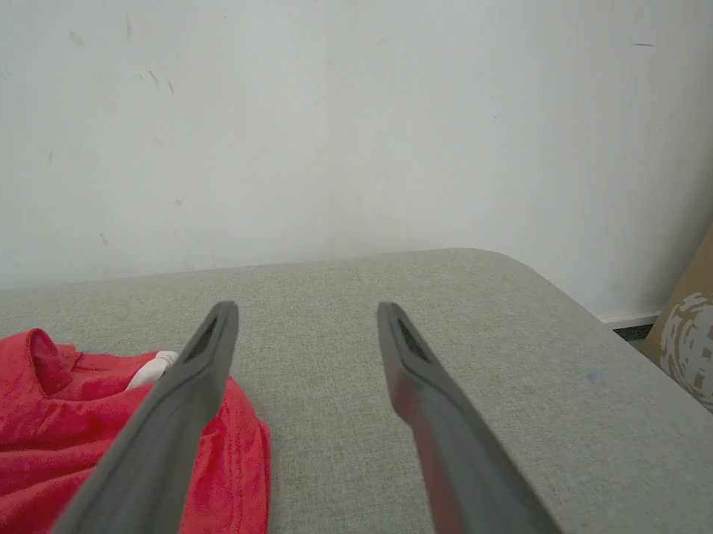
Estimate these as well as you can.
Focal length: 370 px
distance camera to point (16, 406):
19.0 centimeters.
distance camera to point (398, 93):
51.9 centimeters.
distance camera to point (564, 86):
56.2 centimeters.
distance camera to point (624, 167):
64.3 centimeters.
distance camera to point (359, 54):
48.8 centimeters.
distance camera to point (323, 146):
53.0 centimeters.
